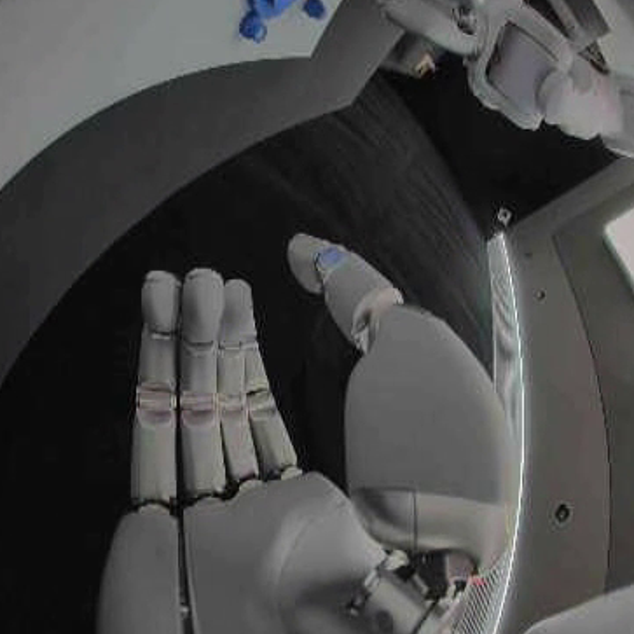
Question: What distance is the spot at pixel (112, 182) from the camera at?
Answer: Approximately 15.6 cm.

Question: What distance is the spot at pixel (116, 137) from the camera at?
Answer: Approximately 12.9 cm.

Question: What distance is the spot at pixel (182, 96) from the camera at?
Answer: Approximately 16.6 cm.

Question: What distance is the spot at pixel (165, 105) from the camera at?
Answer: Approximately 15.5 cm.

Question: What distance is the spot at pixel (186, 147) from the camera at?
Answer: Approximately 22.6 cm.

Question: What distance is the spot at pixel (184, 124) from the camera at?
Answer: Approximately 19.6 cm.

